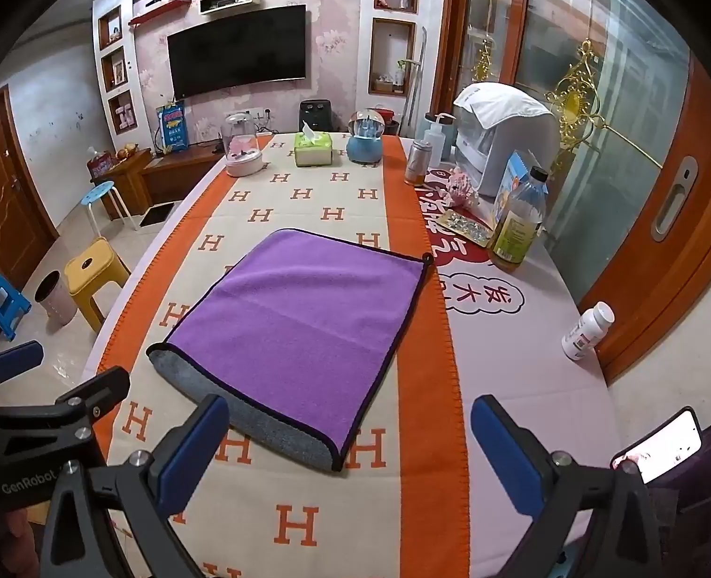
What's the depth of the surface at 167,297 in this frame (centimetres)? Roughly 40.6 centimetres.
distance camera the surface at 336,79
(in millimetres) That's 1731 millimetres.
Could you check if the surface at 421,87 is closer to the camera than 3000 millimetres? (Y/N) Y
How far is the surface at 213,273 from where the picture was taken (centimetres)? I'd estimate 44.5 centimetres.
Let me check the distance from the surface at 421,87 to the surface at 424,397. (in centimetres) About 207.7 centimetres.
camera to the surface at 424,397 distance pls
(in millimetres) Close to 323 millimetres.
